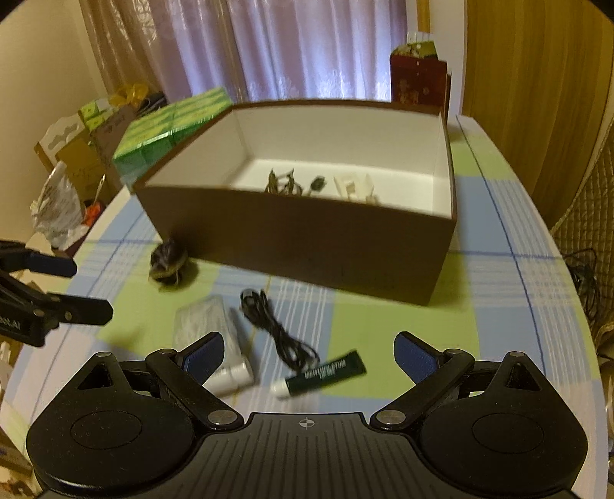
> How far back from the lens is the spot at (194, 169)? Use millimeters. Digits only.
368
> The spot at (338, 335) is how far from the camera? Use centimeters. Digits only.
26.1
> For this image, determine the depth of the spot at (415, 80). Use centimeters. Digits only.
39.2
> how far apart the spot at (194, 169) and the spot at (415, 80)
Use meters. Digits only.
0.390
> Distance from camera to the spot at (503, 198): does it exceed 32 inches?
Nope.
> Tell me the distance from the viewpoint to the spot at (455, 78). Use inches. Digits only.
20.7
